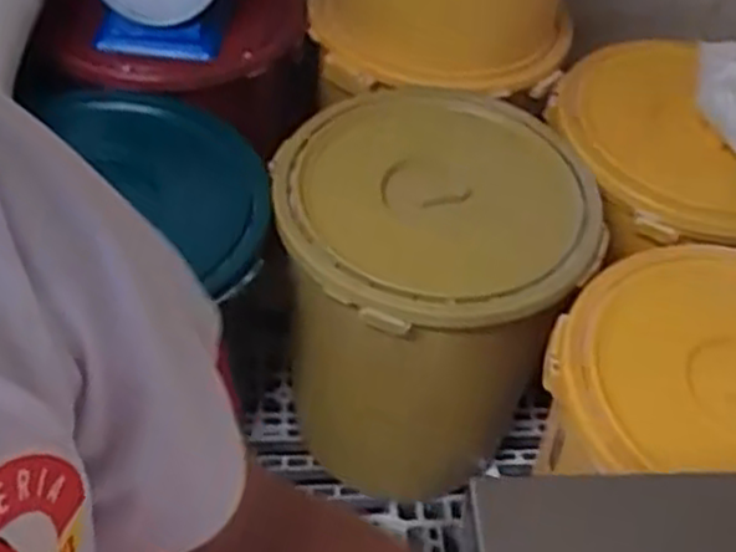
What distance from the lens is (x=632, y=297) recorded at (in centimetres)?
110.1

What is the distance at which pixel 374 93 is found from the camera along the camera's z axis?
1.404 m

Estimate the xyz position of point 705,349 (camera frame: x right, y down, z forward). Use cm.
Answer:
(40.4, 8.8, 107.1)

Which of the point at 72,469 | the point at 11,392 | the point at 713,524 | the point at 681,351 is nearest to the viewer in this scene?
the point at 11,392

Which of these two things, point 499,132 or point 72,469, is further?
point 499,132

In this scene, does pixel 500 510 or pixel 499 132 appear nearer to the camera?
pixel 500 510

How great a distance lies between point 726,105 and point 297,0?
2.326 feet

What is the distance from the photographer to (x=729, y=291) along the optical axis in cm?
110.0

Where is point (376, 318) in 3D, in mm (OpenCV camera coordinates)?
(10, 53, 1105)

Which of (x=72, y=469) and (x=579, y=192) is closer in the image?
(x=72, y=469)

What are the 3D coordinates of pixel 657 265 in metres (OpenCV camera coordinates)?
(0.366, -0.013, 1.134)

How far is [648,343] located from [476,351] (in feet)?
0.812

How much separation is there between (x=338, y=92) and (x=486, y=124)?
0.255m

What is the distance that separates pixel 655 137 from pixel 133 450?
127.3 centimetres

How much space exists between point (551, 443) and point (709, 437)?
0.195m

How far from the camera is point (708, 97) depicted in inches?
51.43

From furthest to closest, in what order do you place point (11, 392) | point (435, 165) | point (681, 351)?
point (435, 165) > point (681, 351) > point (11, 392)

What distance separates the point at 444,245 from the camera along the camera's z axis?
115.6 cm

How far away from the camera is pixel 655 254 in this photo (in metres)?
1.170

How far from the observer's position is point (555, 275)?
114.6cm

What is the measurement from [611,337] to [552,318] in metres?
0.076

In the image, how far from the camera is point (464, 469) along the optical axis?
1.397 metres

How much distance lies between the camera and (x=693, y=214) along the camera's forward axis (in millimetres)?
1230
